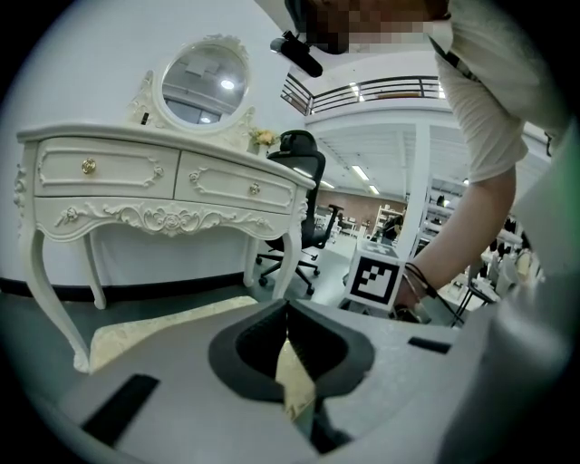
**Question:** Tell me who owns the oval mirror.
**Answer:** I can't tell from the photo who owns the mirror.

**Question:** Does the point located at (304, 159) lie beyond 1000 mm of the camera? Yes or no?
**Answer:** no

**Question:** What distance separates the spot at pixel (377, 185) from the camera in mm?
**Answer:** 5063

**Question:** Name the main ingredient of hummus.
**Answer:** Chickpeas

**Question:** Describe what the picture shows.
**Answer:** A wide-angle view past a dark gripper shows an ornate cream dressing table with a mirror, a black office chair, and a person's arm beside a black-and-white square marker in a large indoor space.

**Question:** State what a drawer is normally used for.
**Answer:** A drawer is normally used for storing small items out of sight.

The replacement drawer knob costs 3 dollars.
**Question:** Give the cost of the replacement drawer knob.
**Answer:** 3 dollars

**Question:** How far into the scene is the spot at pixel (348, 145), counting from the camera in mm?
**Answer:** 3298

